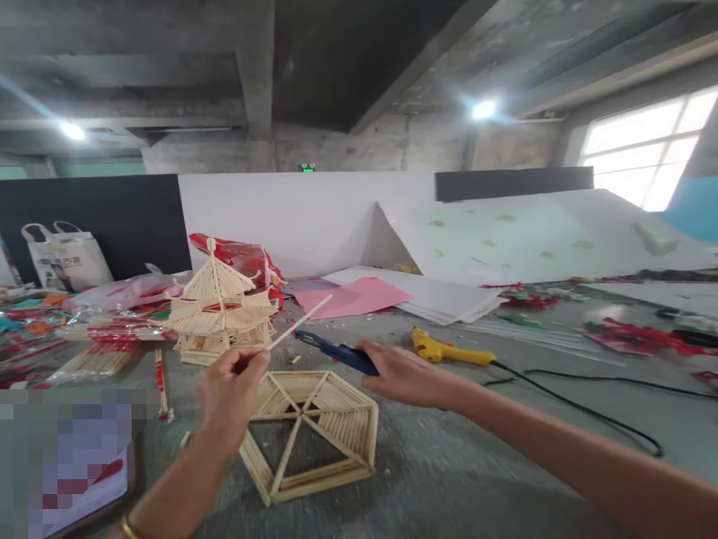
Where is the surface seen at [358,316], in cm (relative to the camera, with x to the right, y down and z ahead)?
(-0.8, 16.0, 63.9)

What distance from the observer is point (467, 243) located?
112.4cm

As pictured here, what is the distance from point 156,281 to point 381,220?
977 mm

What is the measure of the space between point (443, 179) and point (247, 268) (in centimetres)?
104.0

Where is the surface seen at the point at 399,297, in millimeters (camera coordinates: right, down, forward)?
(103, 105, 736)

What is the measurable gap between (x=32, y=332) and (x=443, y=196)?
1606mm

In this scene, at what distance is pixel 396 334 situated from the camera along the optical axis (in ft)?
1.836

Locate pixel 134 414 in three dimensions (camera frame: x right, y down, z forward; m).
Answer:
(-0.299, 0.267, 0.249)

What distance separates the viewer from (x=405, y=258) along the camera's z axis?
110.0cm

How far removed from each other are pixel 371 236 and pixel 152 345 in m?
0.973

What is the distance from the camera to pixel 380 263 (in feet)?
3.749

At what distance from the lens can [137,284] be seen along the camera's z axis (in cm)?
58.4

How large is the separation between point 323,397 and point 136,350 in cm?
39.4

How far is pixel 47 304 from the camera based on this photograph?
488 millimetres

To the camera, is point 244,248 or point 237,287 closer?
point 237,287

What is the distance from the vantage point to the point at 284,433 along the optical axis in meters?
0.273

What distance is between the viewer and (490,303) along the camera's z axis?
792 mm

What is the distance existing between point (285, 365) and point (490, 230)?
111.9cm

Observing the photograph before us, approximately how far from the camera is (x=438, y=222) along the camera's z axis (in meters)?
1.146
